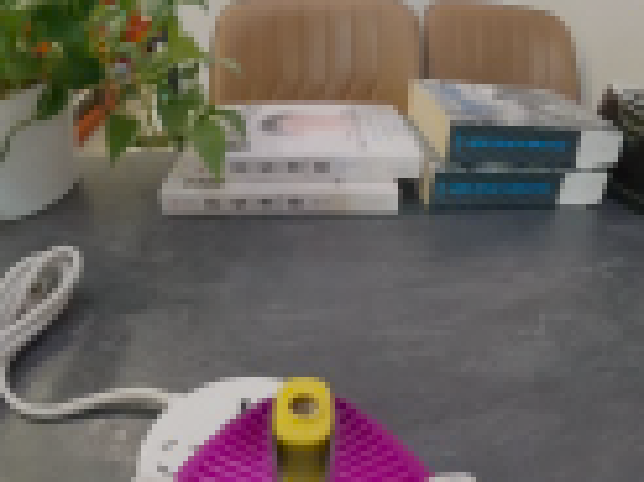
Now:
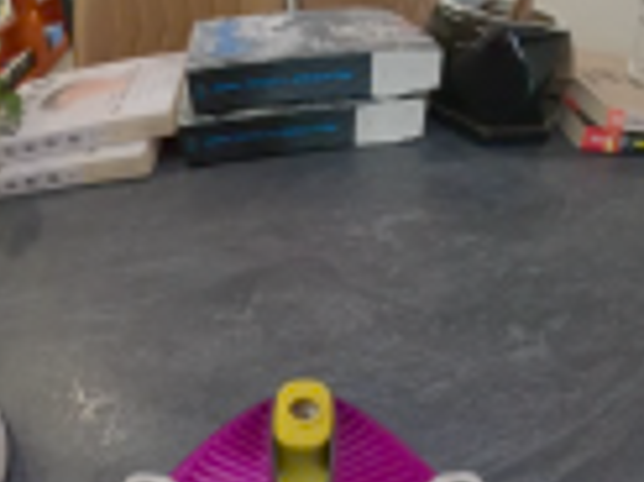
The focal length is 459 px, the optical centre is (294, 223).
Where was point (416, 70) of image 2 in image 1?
[604, 148]
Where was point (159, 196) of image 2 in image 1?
[413, 232]
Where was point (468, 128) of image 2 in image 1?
[630, 198]
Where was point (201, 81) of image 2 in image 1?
[461, 134]
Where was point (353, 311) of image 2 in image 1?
[608, 328]
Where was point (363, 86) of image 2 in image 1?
[571, 157]
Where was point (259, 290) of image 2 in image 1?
[540, 313]
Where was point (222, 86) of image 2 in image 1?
[476, 142]
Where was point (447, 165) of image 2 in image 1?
[623, 226]
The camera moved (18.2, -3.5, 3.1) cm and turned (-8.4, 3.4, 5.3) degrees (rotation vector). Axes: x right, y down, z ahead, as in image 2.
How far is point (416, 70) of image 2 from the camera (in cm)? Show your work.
Same point in image 1: (604, 148)
Lens distortion: too large to triangulate
Depth ≈ 34.8 cm
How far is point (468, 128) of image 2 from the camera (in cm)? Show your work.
Same point in image 1: (630, 198)
Lens distortion: too large to triangulate
Depth ≈ 37.8 cm
